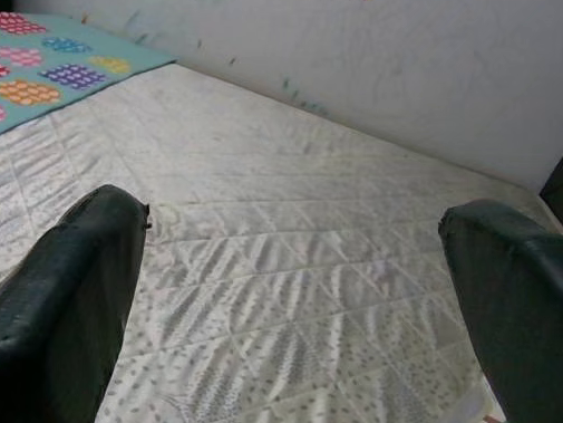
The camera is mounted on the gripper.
Is it the spot at (31, 67) or the spot at (34, 290) that's closer to the camera?
the spot at (34, 290)
Is it the spot at (178, 236) or the spot at (91, 268) that's closer to the camera?
the spot at (91, 268)
Is it the spot at (384, 414) or the spot at (280, 263) that's closer to the camera?
the spot at (384, 414)
is the spot at (47, 61) closer than 80 centimeters to the camera
Answer yes or no.
no
